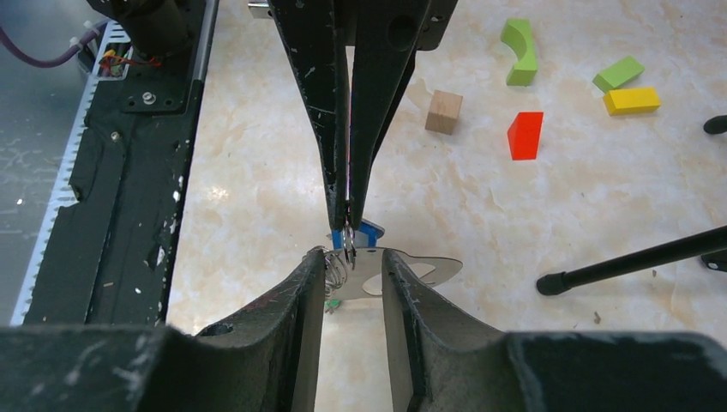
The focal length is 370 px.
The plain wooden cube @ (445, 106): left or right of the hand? Right
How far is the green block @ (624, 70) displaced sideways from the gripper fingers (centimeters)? Right by 29.8 cm
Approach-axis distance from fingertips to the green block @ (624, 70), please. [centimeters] 30.2 cm
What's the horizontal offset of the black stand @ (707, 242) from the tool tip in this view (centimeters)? Right by 21.7 cm
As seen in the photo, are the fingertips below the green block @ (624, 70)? Yes
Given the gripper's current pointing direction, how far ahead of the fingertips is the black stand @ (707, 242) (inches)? 1.9 in
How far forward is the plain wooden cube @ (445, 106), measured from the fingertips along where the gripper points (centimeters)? 23.8 cm
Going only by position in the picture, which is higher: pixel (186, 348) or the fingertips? The fingertips
